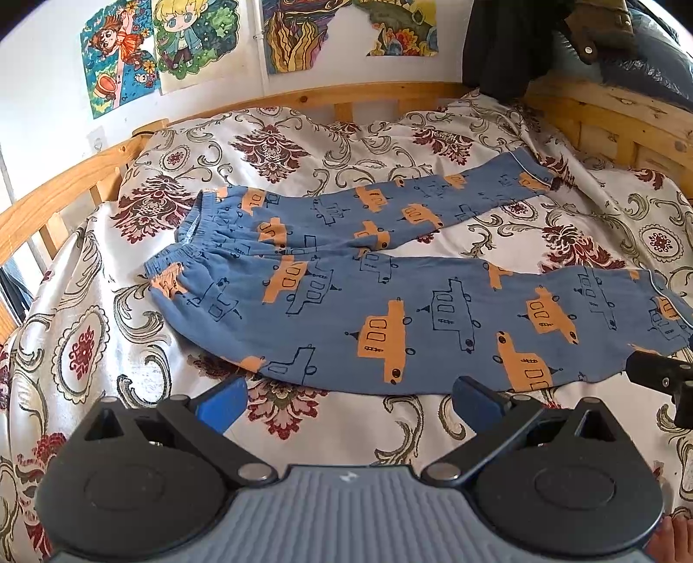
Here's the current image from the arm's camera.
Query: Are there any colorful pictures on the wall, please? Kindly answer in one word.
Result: Yes
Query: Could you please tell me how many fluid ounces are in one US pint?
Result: There are 16 US fluid ounces in one US pint.
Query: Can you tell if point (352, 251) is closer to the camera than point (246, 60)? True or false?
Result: true
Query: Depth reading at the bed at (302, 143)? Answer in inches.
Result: roughly 25.7 in
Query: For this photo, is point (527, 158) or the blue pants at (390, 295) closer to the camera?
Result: the blue pants at (390, 295)
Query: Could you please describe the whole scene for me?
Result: A pair of blue pants with an orange and black printed pattern is spread out on a patterned cream bedspread, with a black and gray gripper in the foreground. The bed has a wooden rail around it, and colorful pictures hang on the white wall behind. Some dark items are piled at the upper right.
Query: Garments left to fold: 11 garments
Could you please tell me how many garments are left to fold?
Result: 11 garments
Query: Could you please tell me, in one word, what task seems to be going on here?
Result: Folding
